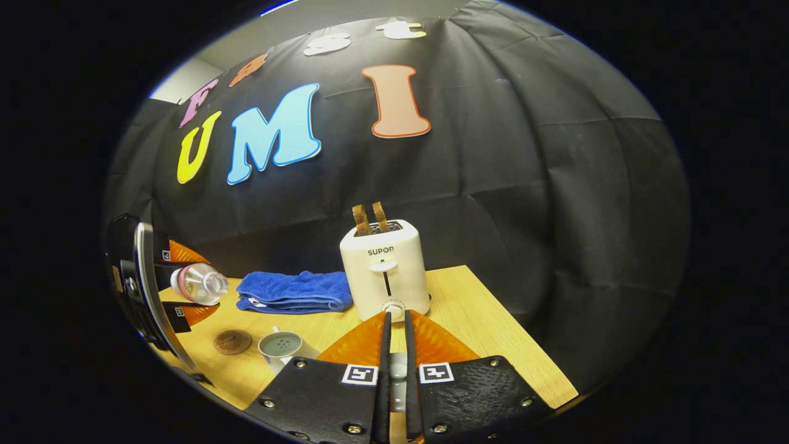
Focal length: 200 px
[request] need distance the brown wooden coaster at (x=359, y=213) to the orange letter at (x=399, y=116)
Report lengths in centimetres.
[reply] 33.7 cm
